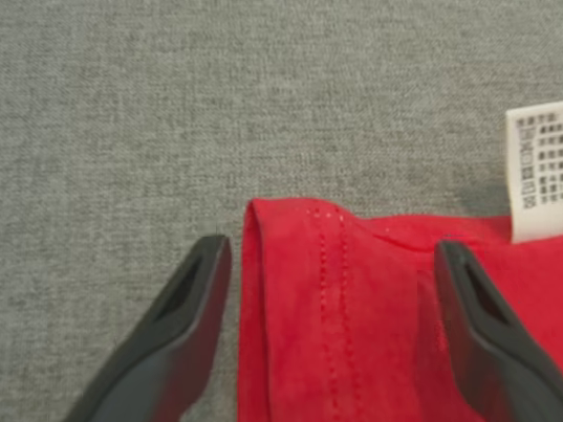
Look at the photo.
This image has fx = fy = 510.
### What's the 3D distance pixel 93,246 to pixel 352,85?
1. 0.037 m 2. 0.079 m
2.

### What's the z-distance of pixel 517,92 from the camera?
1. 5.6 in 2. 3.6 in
1.

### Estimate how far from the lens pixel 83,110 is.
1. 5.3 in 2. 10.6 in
1.

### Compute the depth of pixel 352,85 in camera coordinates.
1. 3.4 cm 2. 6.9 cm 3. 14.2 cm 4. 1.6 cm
3.

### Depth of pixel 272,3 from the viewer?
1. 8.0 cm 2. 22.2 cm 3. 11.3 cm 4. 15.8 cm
4.

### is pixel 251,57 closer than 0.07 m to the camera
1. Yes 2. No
2.

